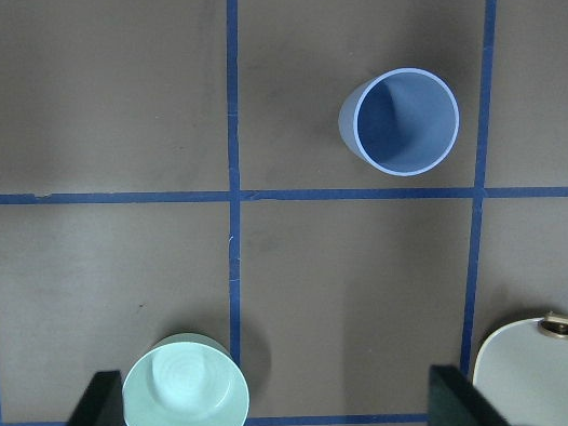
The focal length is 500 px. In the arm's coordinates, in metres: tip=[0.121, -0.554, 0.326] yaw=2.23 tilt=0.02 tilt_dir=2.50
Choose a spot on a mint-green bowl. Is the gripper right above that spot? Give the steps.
Mint-green bowl: at (186, 397)
Going straight down, the gripper lands at: (240, 222)
Gap right in the image ~ -0.060 m
Gap up in the image ~ -0.180 m
Image right, in the arm's axes = (cos(yaw), sin(yaw)) = (cos(2.23), sin(2.23)) = (-0.612, 0.790)
Image up, in the arm's axes = (-sin(yaw), cos(yaw)) = (-0.790, -0.612)
Move = gap right * image right + gap up * image up = -0.060 * (-0.612, 0.790) + (-0.180) * (-0.790, -0.612) = (0.179, 0.063) m
New position = tip + move = (0.121, -0.554) + (0.179, 0.063) = (0.300, -0.491) m
Length of the move = sqrt(0.179**2 + 0.063**2) = 0.190 m
Lined up (within 0.02 m)? 0.190 >= 0.02, so no
